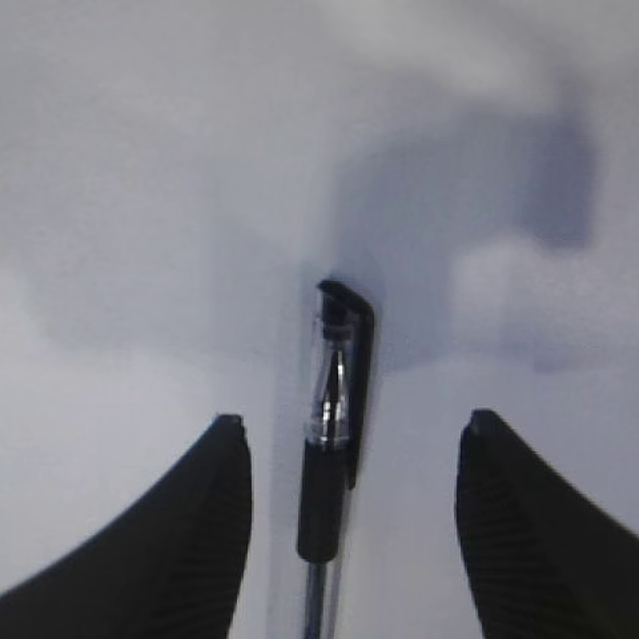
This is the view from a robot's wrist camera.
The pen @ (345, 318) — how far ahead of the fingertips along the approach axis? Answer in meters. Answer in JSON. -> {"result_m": 0.022}
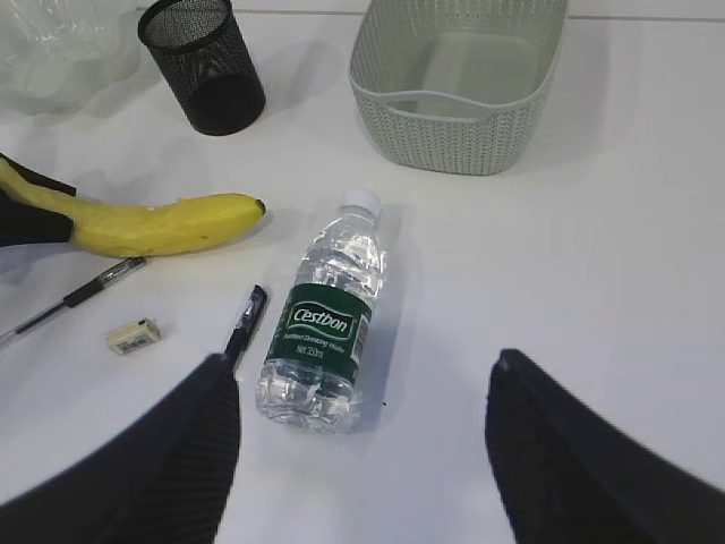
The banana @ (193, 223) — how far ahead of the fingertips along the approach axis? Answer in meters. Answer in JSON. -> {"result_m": 0.317}
